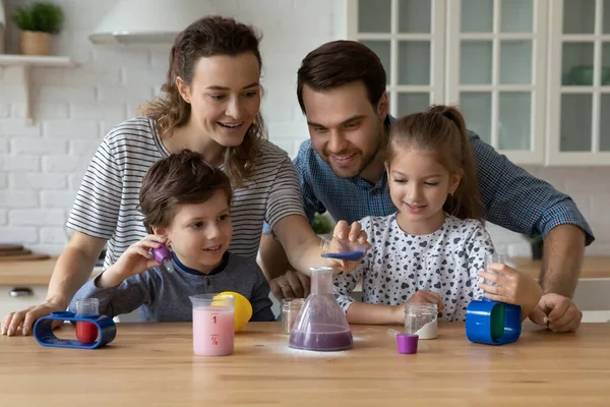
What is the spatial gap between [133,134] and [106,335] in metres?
0.76

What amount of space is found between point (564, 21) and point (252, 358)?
270 cm

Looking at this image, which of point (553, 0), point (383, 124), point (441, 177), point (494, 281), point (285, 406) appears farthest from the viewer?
point (553, 0)

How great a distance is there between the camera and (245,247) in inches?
92.0

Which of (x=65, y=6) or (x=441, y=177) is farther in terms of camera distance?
(x=65, y=6)

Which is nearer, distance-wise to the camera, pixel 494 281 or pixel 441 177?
pixel 494 281

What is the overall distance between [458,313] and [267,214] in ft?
1.91

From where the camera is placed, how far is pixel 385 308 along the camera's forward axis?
1.91 metres

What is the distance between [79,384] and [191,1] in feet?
8.75

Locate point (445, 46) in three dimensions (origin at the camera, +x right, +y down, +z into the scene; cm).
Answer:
(62, -69, 364)

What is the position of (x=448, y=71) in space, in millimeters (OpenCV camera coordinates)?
(635, -581, 3639)

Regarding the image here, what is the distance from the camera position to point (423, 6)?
364cm

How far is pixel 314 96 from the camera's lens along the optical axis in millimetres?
2318

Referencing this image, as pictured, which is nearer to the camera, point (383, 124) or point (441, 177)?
point (441, 177)

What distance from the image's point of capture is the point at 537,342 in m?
1.75

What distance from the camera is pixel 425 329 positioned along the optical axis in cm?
175

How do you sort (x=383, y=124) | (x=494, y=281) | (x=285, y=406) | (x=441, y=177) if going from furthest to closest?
(x=383, y=124), (x=441, y=177), (x=494, y=281), (x=285, y=406)

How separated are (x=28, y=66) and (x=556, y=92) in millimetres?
2440

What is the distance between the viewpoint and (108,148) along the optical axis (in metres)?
2.21

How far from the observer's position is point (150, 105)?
2352mm

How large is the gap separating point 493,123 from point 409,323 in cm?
211

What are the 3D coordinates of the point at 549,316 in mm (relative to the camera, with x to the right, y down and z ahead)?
(548, 254, 1848)

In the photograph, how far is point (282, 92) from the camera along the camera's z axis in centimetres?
403
